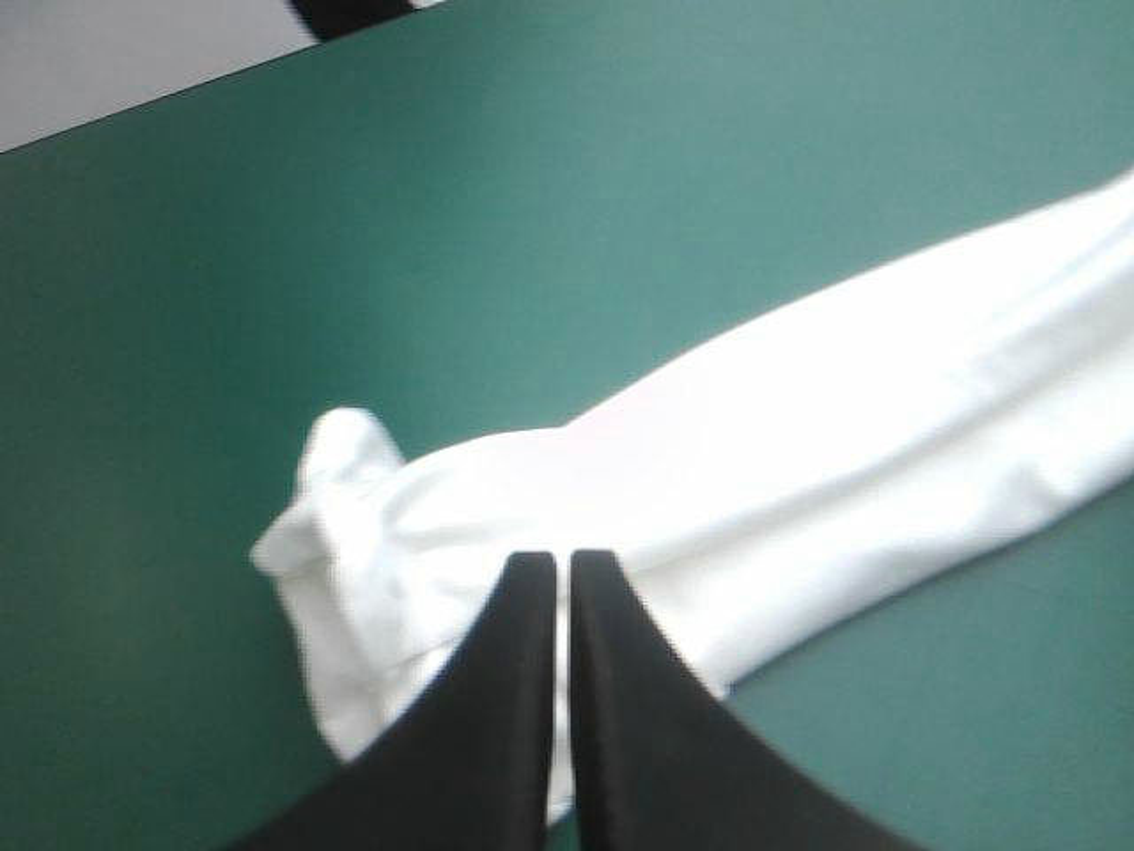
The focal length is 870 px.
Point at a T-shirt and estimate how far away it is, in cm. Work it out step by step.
Pixel: (798, 461)
Endpoints: (689, 354), (778, 653)
Size in pixels = sqrt((778 - 689)**2 + (653 - 354)**2) = 312 px
Physical size ~ 13.0 cm
Depth = focal length * physical size / size in pixels = 870 * 13.0 / 312 = 36.2 cm
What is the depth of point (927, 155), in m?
0.434
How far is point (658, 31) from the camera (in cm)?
49.5
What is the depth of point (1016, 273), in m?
0.390
